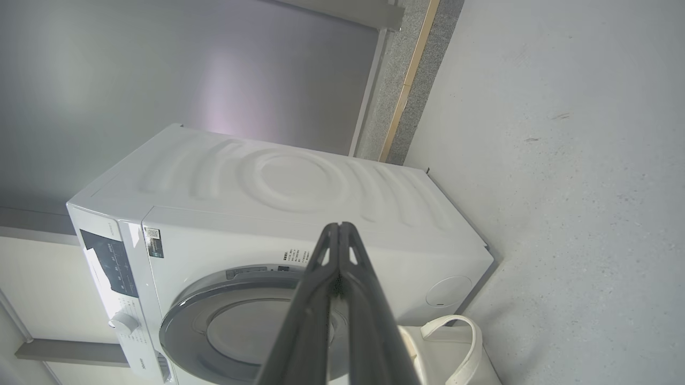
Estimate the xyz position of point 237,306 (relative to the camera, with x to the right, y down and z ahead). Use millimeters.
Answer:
(-214, 239, 539)

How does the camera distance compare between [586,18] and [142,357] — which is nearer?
[586,18]

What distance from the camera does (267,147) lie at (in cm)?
75.4

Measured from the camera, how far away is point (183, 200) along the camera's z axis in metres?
0.49

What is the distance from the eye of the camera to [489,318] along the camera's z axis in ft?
1.93

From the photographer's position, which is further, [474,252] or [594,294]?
[474,252]

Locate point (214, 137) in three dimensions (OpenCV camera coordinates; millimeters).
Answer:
(-354, -148, 733)

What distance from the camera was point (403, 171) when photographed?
85.7 centimetres

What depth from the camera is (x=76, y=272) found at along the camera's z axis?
1314 millimetres

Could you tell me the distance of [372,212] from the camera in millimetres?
607

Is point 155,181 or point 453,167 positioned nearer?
point 155,181

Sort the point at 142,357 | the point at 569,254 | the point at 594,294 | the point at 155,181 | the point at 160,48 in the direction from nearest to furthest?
the point at 594,294 < the point at 569,254 < the point at 155,181 < the point at 142,357 < the point at 160,48

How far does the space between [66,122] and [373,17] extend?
4.584 feet

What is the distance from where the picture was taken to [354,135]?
1.31 m

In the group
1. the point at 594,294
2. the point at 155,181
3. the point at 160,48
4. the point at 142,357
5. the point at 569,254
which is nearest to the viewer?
the point at 594,294

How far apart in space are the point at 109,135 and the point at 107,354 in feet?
4.47

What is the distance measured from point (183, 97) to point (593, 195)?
137.8 cm

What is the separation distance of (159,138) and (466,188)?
84.1cm

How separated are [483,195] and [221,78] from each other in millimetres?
1104

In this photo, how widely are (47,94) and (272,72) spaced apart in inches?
37.46

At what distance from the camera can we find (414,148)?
3.424ft

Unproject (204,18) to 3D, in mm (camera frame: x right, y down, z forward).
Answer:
(-538, -677, 1014)

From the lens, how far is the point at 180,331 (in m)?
0.56
